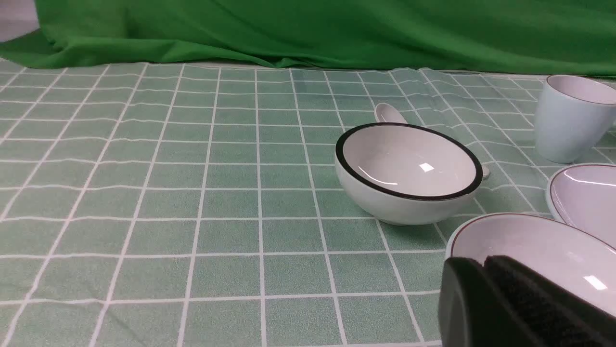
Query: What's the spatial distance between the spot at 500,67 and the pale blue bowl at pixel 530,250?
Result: about 42.8 cm
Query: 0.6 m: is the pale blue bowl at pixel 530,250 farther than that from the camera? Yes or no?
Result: no
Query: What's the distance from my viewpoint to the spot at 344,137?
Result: about 35.7 cm
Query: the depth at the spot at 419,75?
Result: about 61.3 cm
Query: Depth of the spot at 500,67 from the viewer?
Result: about 65.4 cm
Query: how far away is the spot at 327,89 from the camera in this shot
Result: about 55.8 cm
